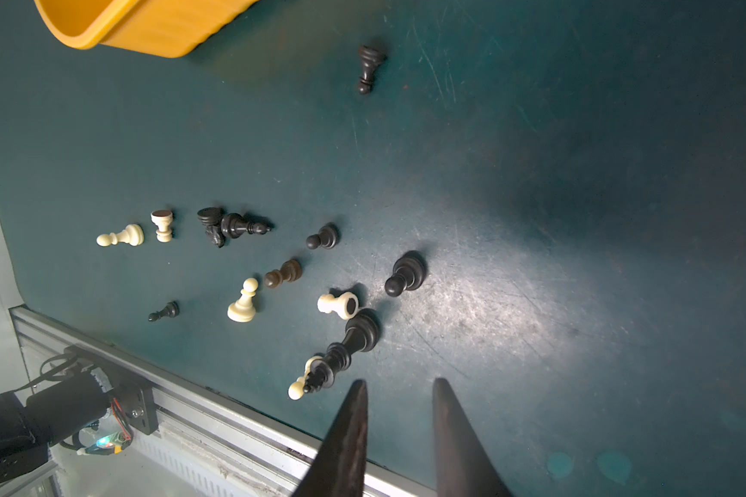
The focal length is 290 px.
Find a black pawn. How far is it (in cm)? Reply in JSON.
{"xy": [326, 237], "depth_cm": 20.7}
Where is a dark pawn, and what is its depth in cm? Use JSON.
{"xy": [372, 59], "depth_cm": 16.9}
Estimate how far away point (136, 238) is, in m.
0.308
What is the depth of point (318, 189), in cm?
21.3
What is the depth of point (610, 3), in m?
0.131
